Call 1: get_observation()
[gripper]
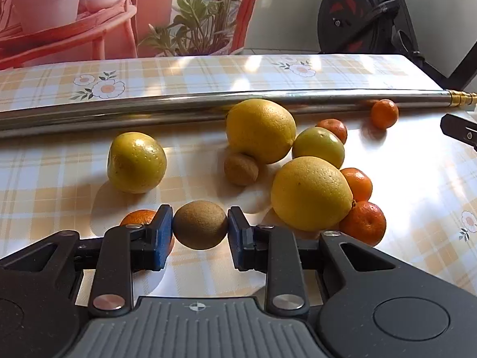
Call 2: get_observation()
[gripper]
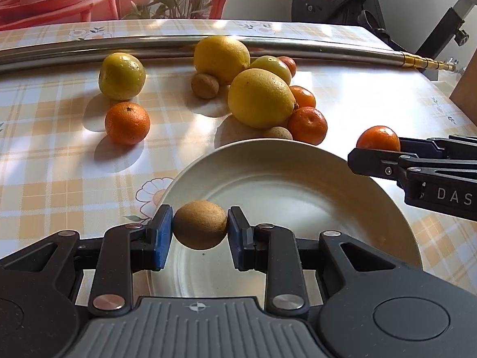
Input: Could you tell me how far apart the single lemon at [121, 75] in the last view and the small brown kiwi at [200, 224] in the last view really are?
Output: My estimate is 17.9cm.
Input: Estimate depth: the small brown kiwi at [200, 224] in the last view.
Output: That's 13.5cm.
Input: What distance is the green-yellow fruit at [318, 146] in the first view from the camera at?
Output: Roughly 24.1cm.
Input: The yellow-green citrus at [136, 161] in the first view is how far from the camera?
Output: It's 21.3cm away.
